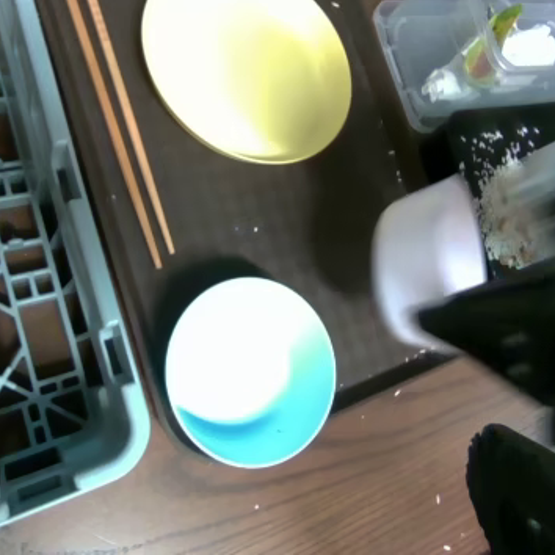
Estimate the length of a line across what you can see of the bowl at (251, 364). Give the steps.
Physical size ≈ 12.0 cm
Edge pixels: (250, 278), (250, 467)
Apparent size = 467 - 278 = 189 px
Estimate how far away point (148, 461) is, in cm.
33.6
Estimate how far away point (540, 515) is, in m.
0.075
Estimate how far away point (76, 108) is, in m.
0.361
